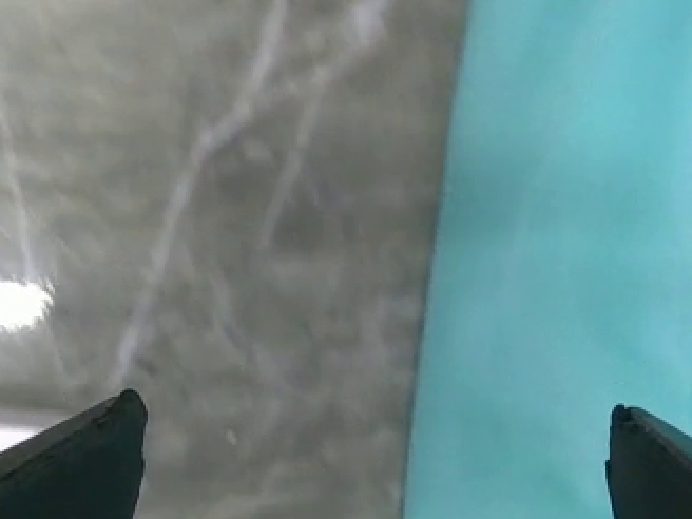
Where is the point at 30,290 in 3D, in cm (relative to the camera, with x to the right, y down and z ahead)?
(-9.8, 1.0, 26.4)

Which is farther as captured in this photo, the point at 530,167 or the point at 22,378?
the point at 530,167

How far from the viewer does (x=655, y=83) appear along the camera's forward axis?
29.7 cm

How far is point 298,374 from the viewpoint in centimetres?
29.1

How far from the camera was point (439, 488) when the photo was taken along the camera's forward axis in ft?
1.001

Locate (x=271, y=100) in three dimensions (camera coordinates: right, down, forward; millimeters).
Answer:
(-23, -50, 269)

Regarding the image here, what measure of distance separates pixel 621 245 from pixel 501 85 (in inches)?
3.06

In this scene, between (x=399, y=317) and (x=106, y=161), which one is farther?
(x=399, y=317)

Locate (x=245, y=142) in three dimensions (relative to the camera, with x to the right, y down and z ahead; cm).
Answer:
(-3.2, -3.7, 27.0)

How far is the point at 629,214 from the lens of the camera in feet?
1.001

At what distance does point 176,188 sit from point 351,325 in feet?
0.248

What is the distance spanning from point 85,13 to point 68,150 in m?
0.040

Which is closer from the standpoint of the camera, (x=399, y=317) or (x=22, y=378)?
(x=22, y=378)

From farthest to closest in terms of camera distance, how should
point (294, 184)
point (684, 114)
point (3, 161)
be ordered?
point (684, 114) → point (294, 184) → point (3, 161)

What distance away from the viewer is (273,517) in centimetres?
30.1

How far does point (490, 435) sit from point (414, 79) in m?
0.134

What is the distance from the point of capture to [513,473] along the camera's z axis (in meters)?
0.314

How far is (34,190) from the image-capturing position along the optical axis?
0.849 feet

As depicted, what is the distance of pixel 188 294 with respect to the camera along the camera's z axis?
0.906 feet

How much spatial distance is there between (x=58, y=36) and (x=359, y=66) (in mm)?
91

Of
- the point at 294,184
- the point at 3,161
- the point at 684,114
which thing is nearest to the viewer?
the point at 3,161

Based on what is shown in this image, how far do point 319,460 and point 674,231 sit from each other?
0.527ft

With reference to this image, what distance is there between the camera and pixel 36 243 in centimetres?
26.2
